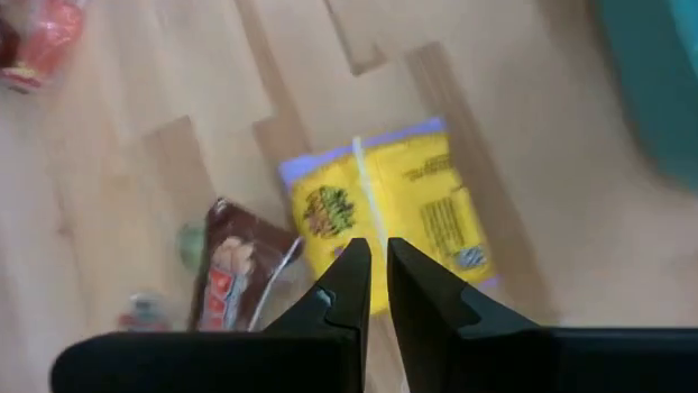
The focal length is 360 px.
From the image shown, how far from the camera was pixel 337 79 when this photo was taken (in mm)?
178

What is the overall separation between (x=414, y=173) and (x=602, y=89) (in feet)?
0.290

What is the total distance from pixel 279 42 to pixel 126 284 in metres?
0.149

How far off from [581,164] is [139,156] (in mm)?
216

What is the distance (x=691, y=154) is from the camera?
4.82 inches

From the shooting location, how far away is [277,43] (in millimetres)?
185

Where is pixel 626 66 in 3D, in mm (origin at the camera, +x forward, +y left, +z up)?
(139, -107, 50)

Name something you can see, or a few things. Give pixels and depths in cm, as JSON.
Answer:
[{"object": "yellow packet", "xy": [386, 209], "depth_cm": 16.4}, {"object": "brown bar", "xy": [235, 281], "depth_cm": 14.2}]

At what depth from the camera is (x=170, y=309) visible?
0.187m

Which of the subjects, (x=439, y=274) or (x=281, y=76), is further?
(x=281, y=76)

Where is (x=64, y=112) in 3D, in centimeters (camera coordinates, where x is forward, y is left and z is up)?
(20.6, 16.0, 4.7)

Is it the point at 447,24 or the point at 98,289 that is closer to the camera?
the point at 447,24

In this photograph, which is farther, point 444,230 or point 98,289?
point 98,289

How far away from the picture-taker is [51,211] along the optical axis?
0.667 ft

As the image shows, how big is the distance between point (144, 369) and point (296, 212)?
0.138 m

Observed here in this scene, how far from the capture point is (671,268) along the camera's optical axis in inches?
5.82

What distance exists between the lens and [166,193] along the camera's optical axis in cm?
19.1

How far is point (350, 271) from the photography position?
8.2 cm
